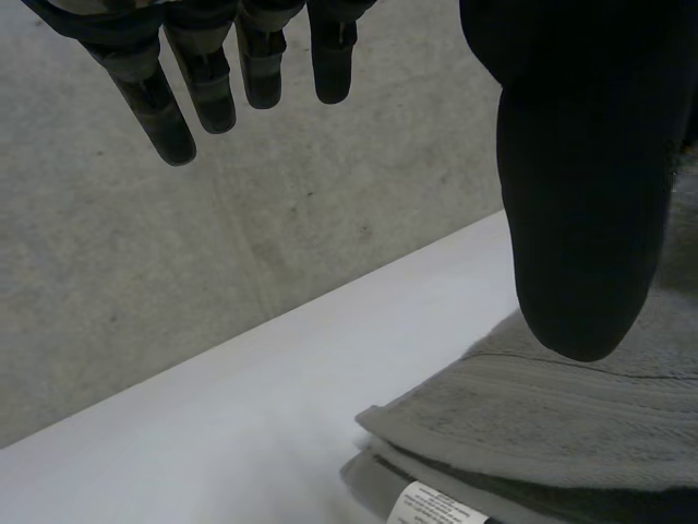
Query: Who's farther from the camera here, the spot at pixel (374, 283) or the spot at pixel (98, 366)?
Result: The spot at pixel (374, 283).
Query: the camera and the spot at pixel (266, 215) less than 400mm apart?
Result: No.
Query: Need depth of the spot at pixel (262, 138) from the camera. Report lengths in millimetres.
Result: 678mm.
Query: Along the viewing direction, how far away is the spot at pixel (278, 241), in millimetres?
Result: 702mm.
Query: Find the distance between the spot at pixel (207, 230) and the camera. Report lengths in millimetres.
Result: 651mm.
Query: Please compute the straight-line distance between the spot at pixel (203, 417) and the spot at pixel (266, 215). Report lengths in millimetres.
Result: 340mm.
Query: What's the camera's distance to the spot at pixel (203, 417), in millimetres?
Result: 450mm.
